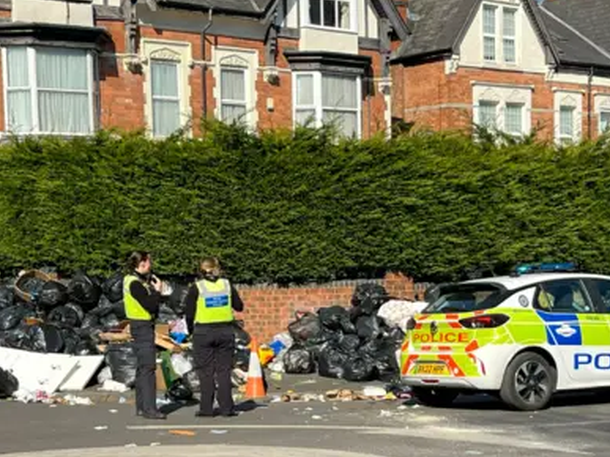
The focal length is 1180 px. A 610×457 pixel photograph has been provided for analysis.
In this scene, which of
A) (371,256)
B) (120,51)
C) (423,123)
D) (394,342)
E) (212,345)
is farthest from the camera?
(423,123)

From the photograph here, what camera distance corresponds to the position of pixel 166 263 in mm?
19266

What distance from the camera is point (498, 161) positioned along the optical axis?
2194cm

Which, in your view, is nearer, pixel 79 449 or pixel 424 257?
pixel 79 449

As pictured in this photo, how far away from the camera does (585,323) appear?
13525mm

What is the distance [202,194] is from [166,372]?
554 cm

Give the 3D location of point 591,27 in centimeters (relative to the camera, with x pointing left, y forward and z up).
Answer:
(-951, 3928, 666)

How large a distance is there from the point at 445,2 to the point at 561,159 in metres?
12.3

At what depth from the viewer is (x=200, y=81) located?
27950 mm

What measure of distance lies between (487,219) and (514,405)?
30.4 ft

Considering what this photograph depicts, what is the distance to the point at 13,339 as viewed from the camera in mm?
16742

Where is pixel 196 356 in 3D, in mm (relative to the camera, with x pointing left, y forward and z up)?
(1165, 12622, -1377)

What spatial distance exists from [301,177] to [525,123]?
16685 millimetres

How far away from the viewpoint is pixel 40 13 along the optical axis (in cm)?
2522

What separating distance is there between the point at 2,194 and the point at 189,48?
373 inches

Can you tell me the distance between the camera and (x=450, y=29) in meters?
33.3

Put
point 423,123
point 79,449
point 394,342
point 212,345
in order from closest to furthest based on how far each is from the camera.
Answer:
point 79,449 < point 212,345 < point 394,342 < point 423,123

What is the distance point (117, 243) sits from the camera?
19176mm

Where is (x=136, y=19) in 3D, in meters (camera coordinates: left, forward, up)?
(3.79, 26.59, 4.69)

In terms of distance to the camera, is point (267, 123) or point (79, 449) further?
point (267, 123)

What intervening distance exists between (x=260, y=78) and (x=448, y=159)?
29.0 feet

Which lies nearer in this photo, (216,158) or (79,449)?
(79,449)

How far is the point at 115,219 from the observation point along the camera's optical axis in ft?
62.7
